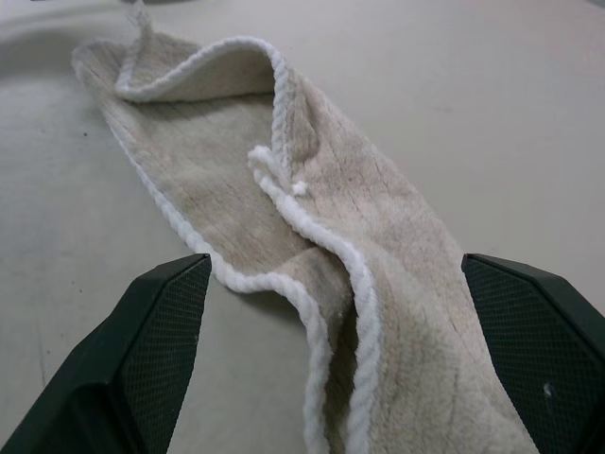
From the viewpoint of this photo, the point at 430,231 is 22.6 centimetres away.
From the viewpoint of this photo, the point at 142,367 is 6.2 centimetres away.
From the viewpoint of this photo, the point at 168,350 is 7.3 centimetres away.
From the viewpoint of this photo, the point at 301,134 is 24.5 centimetres away.
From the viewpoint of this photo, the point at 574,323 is 6.3 centimetres away.
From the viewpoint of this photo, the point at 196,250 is 20.8 centimetres away.
